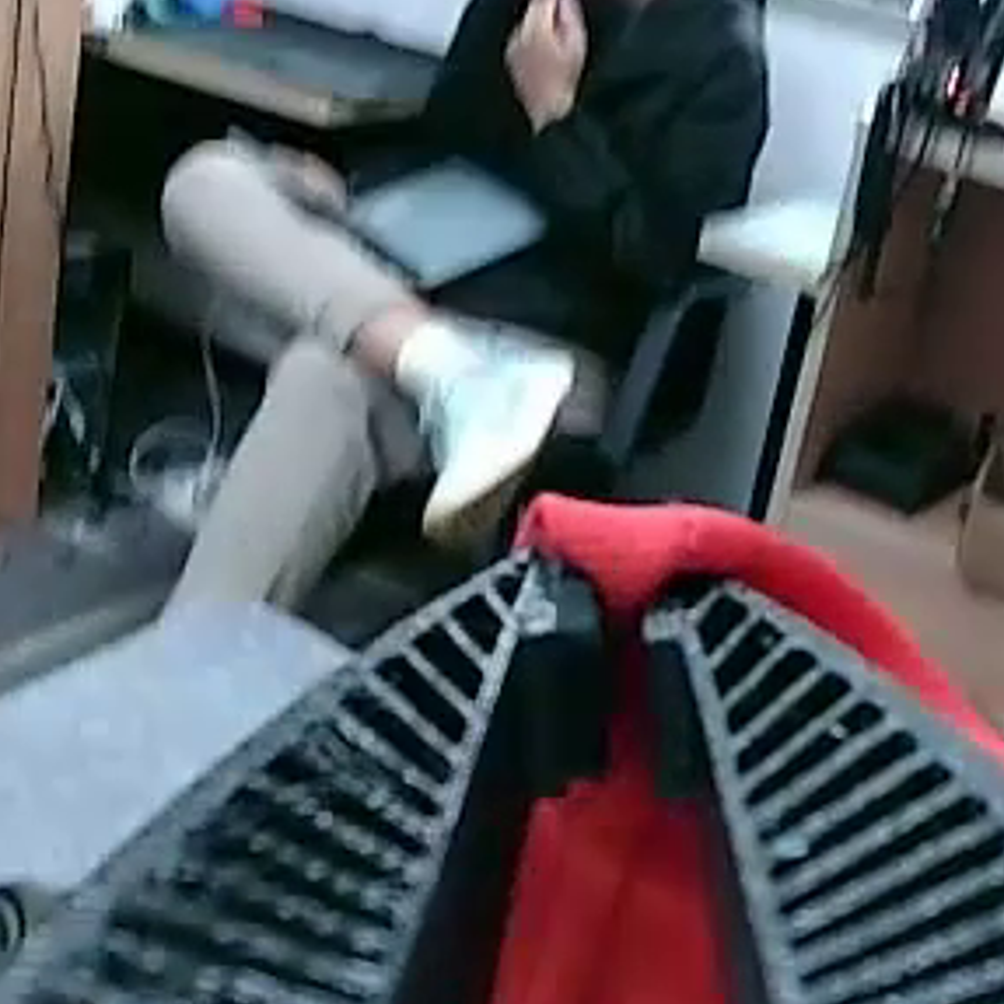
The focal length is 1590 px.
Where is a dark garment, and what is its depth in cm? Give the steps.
Location: (659, 145)
Opposite edges: (528, 327), (634, 8)
Apparent size = sqrt((634 - 528)^2 + (327 - 8)^2) = 336 px
Actual size: about 36.8 cm
Distance from the camera = focal length * actual size / apparent size = 1590 * 36.8 / 336 = 174.1 cm
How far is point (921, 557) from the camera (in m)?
1.28
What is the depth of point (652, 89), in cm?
168.8
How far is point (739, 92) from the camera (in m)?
1.68
